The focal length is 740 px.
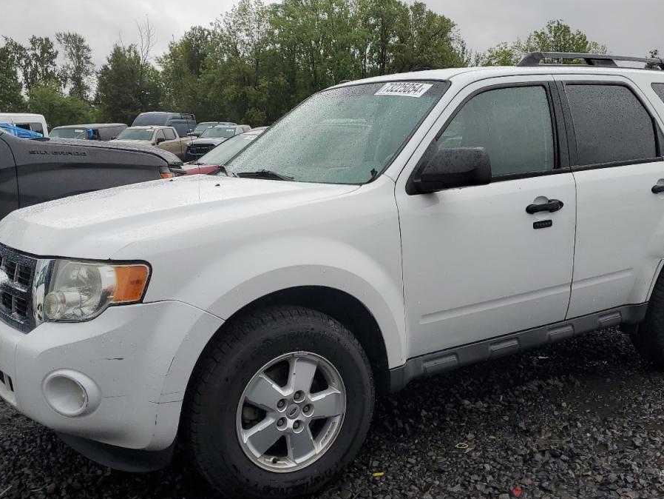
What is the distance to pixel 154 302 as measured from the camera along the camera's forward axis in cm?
266

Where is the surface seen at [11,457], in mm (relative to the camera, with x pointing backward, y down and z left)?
(-3524, 974, 1496)

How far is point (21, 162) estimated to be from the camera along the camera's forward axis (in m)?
5.54

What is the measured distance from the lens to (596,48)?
61.5 metres

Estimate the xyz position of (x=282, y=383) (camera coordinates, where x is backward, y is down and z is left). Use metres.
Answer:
(-2.99, 0.54, 0.20)

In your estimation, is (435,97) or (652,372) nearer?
(435,97)

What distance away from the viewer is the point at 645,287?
164 inches

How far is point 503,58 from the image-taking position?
6430 centimetres

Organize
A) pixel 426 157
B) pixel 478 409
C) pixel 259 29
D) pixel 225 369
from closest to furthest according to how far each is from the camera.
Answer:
pixel 225 369
pixel 426 157
pixel 478 409
pixel 259 29

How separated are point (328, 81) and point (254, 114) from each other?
6.31 metres

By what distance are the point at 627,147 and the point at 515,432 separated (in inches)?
68.7

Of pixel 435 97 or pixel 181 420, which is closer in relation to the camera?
pixel 181 420

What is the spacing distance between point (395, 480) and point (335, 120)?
6.08 ft

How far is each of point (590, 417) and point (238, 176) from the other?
227cm

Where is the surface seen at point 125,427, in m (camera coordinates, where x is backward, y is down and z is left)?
(-2.70, 0.64, 0.74)

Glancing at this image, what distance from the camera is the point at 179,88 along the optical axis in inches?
2806

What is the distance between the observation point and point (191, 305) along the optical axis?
2710mm

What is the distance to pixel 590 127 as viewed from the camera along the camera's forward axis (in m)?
4.01

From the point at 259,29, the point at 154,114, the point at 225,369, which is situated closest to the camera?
the point at 225,369

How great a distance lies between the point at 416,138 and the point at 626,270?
156 centimetres

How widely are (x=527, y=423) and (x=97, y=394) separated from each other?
7.28 feet

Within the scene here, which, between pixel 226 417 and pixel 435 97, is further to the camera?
pixel 435 97

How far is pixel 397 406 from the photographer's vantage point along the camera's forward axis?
13.4 feet
